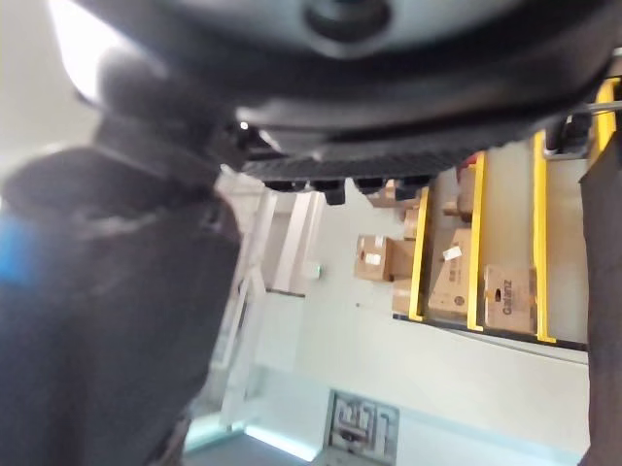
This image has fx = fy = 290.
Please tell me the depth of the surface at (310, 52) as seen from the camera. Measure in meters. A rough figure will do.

The surface at (310, 52) sits about 0.05 m away.

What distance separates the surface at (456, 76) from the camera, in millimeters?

Close to 46 mm.

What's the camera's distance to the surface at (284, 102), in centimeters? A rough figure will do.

That's 5 cm.

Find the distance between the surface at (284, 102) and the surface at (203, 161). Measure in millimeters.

Looks like 24 mm.

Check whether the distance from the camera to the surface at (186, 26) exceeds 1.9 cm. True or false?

true

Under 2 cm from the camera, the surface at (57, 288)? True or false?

false

